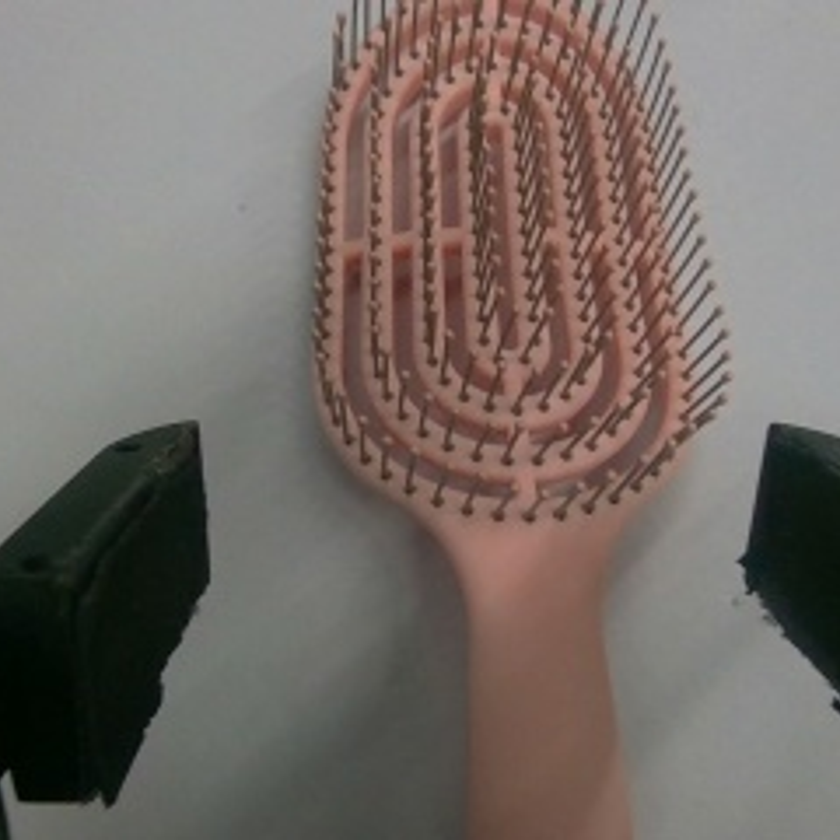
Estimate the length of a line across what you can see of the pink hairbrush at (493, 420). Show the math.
True size ≈ 7.4 cm
Endpoints: (323, 420), (705, 420)
Apparent size = 705 - 323 = 382 px
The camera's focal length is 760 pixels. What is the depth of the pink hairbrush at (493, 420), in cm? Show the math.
Depth = focal length * true size / apparent size = 760 * 7.4 / 382 = 14.7 cm
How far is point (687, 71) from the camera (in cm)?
18.0
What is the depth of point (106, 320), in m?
0.155
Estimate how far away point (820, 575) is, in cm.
8.5
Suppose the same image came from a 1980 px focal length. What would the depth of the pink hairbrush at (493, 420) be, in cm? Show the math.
Depth = focal length * true size / apparent size = 1980 * 7.4 / 382 = 38.4 cm
